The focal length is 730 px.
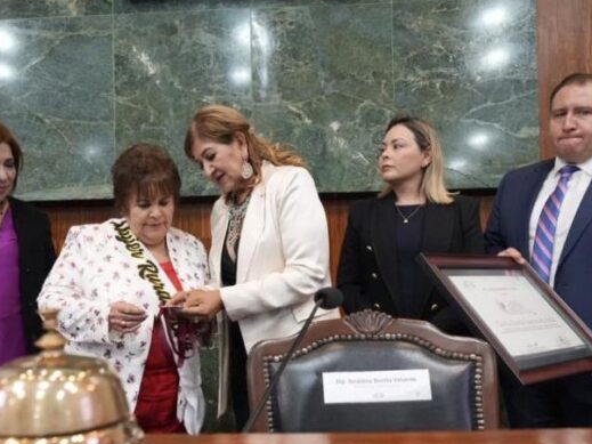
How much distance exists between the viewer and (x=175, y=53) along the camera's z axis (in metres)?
3.72

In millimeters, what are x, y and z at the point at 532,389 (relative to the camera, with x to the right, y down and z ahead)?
(669, 477, 2057)

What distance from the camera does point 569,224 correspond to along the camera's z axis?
6.90 ft

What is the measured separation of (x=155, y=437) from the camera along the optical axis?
93cm

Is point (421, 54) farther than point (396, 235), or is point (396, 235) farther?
point (421, 54)

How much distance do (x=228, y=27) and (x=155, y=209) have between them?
180cm

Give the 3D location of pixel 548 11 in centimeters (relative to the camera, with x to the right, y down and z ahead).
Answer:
(122, -102, 364)

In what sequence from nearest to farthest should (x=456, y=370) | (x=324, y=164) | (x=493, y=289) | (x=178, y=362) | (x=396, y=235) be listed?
(x=456, y=370) < (x=493, y=289) < (x=178, y=362) < (x=396, y=235) < (x=324, y=164)

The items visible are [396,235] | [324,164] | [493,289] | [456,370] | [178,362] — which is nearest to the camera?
[456,370]

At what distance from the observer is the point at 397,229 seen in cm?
249

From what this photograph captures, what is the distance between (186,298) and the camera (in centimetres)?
206

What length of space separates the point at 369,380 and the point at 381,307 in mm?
1003

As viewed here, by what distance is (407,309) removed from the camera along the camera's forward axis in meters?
2.37

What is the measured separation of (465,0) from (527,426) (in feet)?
7.42

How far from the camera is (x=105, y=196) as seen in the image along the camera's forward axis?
369 cm

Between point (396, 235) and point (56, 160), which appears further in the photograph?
point (56, 160)

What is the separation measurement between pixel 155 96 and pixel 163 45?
0.86 ft

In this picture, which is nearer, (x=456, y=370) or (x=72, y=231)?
(x=456, y=370)

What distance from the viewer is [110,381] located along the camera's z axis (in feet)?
2.57

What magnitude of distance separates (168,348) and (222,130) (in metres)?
0.69

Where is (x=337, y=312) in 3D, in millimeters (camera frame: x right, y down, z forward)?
(141, 313, 2516)

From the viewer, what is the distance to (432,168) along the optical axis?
260 centimetres

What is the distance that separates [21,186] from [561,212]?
271 centimetres
